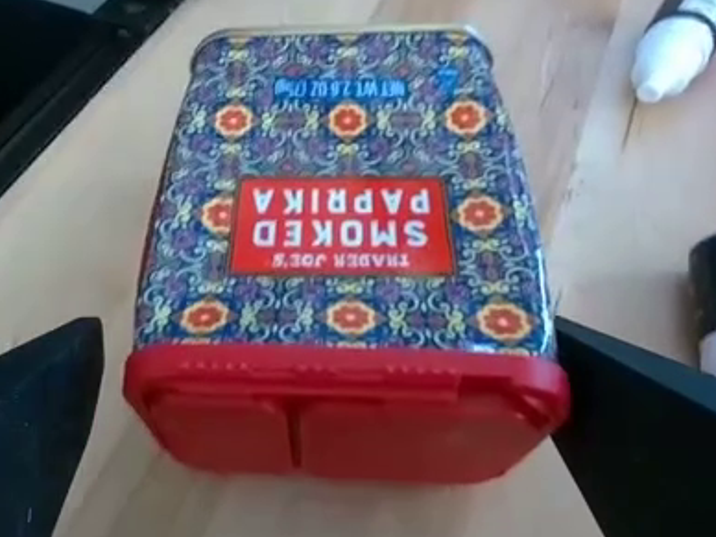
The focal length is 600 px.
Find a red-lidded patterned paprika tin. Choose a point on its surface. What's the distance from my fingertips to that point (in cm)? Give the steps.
Where the fingertips would meet: at (330, 349), depth ≈ 10.9 cm
Red-lidded patterned paprika tin: at (344, 250), depth ≈ 9.8 cm
Forward = object depth - fingertip depth = 9.8 - 10.9 = -1.1 cm
Right of the fingertips ≈ 0.1 cm
Down from the fingertips ≈ -1.8 cm
Distance = sqrt(forward^2 + right^2 + down^2) = sqrt((-1.1)^2 + 0.1^2 + (-1.8)^2) = 2.1 cm
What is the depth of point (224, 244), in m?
0.10
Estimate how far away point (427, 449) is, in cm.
9.9
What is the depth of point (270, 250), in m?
0.10
